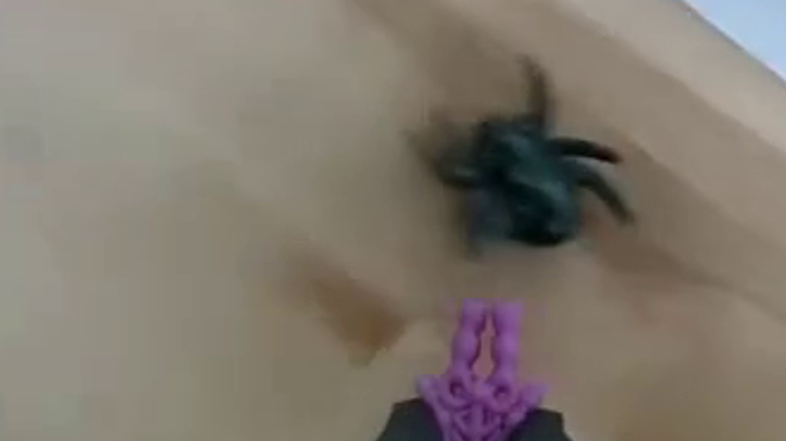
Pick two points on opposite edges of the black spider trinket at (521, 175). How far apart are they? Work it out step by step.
Physical size ≈ 2.5 cm
Endpoints: (475, 120), (574, 236)
Size in the image = √((574 - 475)² + (236 - 120)²) = 153 px
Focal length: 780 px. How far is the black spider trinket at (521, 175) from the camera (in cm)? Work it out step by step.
Depth = focal length · physical size / size in the image = 780 · 2.5 / 153 = 12.7 cm
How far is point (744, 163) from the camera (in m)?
0.128
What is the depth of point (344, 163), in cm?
12.6
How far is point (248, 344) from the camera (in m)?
0.124
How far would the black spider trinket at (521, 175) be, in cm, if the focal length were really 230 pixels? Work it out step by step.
Depth = focal length · physical size / size in the image = 230 · 2.5 / 153 = 3.8 cm
